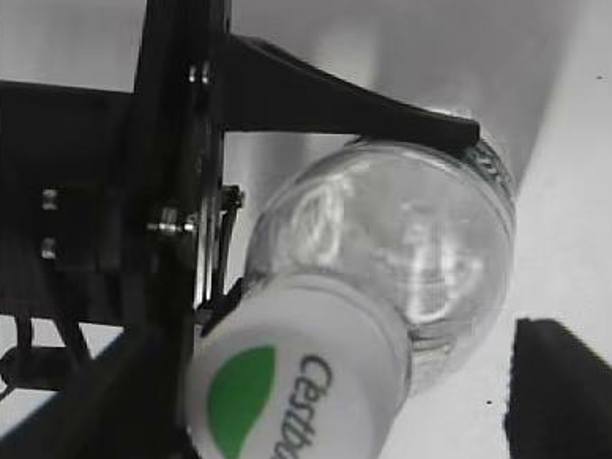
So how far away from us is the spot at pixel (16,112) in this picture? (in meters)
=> Roughly 0.179 m from the viewpoint.
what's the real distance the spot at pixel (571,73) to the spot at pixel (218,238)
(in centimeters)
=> That's roughly 13.3 cm.
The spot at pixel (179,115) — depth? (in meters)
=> Looks like 0.183 m.
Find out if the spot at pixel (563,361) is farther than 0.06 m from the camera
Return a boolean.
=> true
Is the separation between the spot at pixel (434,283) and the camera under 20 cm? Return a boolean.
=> true
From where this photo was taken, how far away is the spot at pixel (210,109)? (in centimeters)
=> The camera is 18.3 cm from the spot at pixel (210,109).
